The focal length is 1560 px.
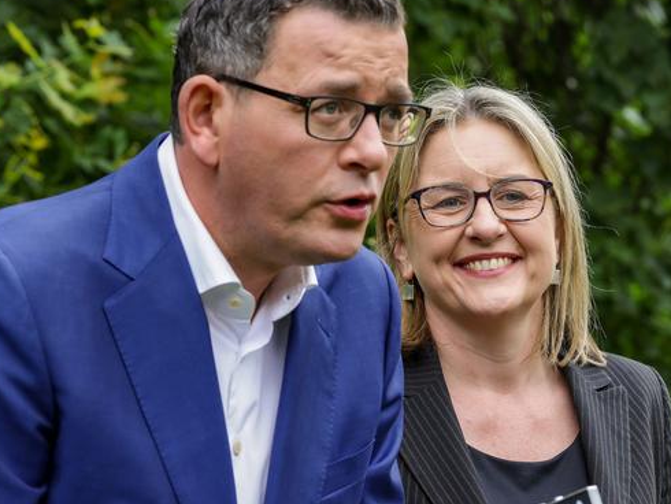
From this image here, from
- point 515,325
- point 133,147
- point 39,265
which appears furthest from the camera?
point 133,147

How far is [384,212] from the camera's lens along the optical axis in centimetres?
335

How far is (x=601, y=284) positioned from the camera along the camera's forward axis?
5184mm

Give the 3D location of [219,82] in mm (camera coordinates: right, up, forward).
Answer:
(-166, 243, 2227)

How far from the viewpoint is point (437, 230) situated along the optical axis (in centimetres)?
315

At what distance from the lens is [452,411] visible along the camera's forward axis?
124 inches

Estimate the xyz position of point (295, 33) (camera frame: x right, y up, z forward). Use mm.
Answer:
(-57, 309, 2195)

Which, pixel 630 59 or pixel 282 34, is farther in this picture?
pixel 630 59

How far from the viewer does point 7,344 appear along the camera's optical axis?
215 centimetres

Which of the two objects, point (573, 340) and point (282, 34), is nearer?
point (282, 34)

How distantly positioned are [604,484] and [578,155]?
9.00 ft

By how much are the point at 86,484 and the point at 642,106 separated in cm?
361

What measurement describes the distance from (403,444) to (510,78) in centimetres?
306

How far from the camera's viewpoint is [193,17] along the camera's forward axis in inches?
91.3

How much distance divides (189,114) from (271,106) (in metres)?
0.14

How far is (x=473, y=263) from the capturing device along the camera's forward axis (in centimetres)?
315

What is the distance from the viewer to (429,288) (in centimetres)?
321

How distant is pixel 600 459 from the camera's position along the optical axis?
10.5 ft

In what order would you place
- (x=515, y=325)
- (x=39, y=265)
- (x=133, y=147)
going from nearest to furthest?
(x=39, y=265) < (x=515, y=325) < (x=133, y=147)

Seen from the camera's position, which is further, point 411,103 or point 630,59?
point 630,59

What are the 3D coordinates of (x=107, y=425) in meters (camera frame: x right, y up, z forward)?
(-0.32, -0.25, 2.20)

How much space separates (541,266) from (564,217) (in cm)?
16

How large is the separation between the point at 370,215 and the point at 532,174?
0.97 metres
